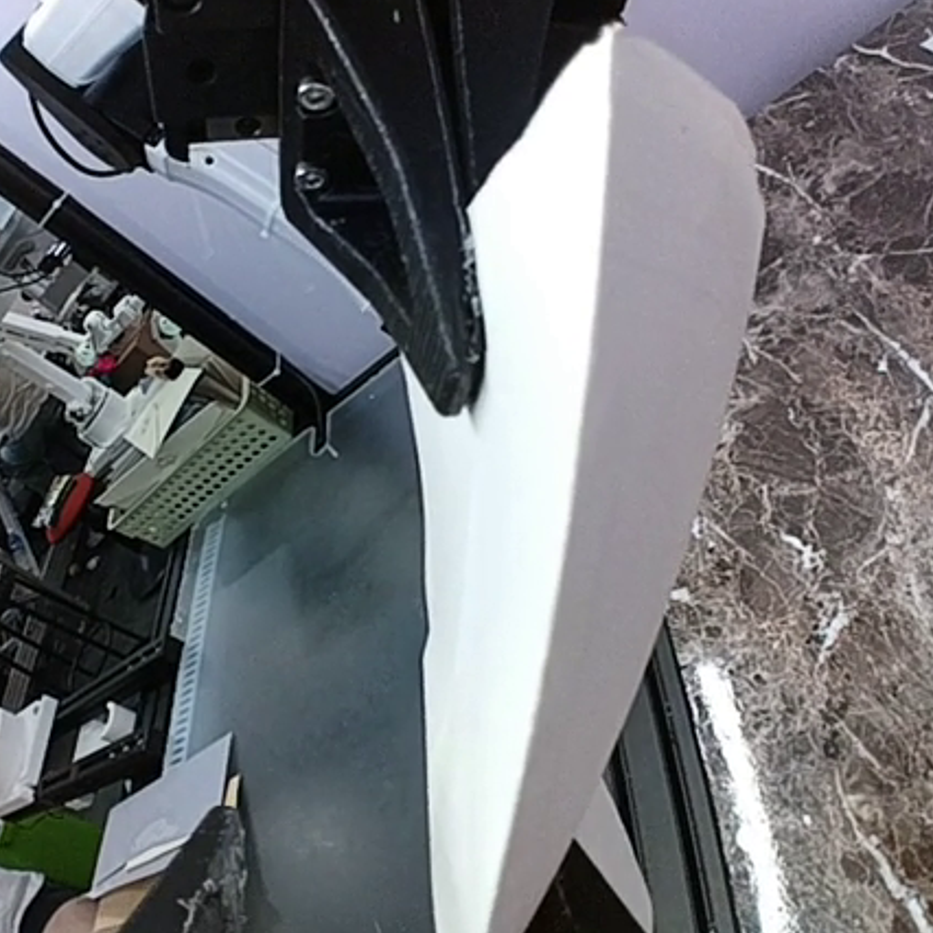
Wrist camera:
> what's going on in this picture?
a black gripper is up against a long, white, curved object, with a brown marbled surface on one side and a cluttered workspace with a basket on the other.
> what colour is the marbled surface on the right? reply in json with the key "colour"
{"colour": "brown"}
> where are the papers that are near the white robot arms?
in the plastic basket
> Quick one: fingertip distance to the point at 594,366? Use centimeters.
7.1 cm in a straight line.
